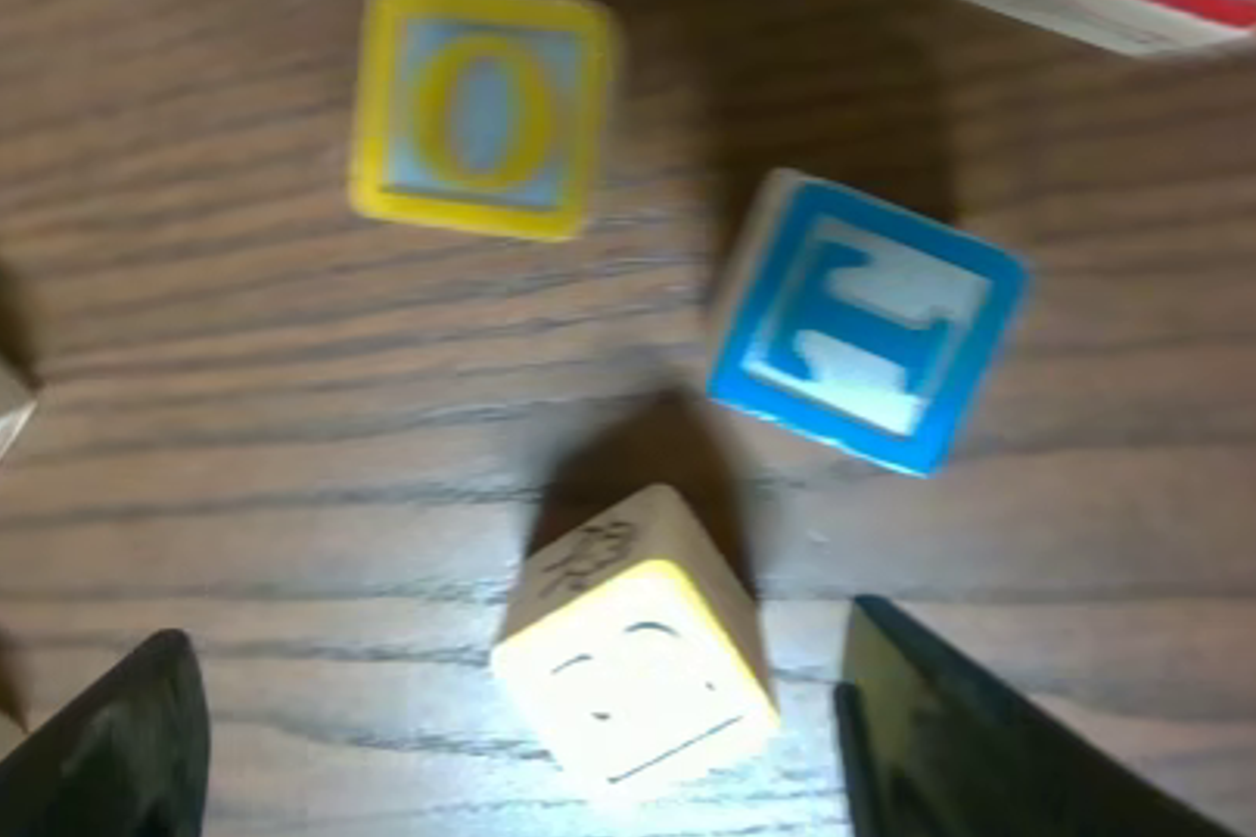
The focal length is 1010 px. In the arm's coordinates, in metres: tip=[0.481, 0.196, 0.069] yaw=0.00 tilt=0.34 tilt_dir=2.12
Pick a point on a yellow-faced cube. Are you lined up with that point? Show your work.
Yellow-faced cube: pixel (626, 651)
Going straight down, the gripper lands at: (579, 486)
Gap right in the picture ≈ 0.010 m
Gap up in the picture ≈ -0.014 m
Picture right, in the arm's axes = (cos(yaw), sin(yaw)) = (cos(0.00), sin(0.00)) = (1.000, 0.000)
Picture up, in the arm's axes = (-sin(yaw), cos(yaw)) = (0.000, 1.000)
Move = gap right × picture right + gap up × picture up = 0.010 × (1.000, 0.000) + (-0.014) × (0.000, 1.000) = (0.010, -0.014) m
Target = tip + move = (0.481, 0.196) + (0.010, -0.014) = (0.491, 0.182) m
Length of the move = √(0.010² + (-0.014)²) = 0.017 m
Lined up (within 0.02 m)? 0.017 < 0.02, so yes
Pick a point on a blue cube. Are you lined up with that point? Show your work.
Blue cube: pixel (868, 297)
Going straight down, the gripper lands at: (579, 486)
Gap right in the picture ≈ 0.039 m
Gap up in the picture ≈ 0.035 m
Picture right, in the arm's axes = (cos(yaw), sin(yaw)) = (cos(0.00), sin(0.00)) = (1.000, 0.000)
Picture up, in the arm's axes = (-sin(yaw), cos(yaw)) = (0.000, 1.000)
Move = gap right × picture right + gap up × picture up = 0.039 × (1.000, 0.000) + 0.035 × (0.000, 1.000) = (0.039, 0.035) m
Target = tip + move = (0.481, 0.196) + (0.039, 0.035) = (0.520, 0.231) m
Length of the move = √(0.039² + 0.035²) = 0.052 m
Lined up (within 0.02 m)? 0.052 ≥ 0.02, so no
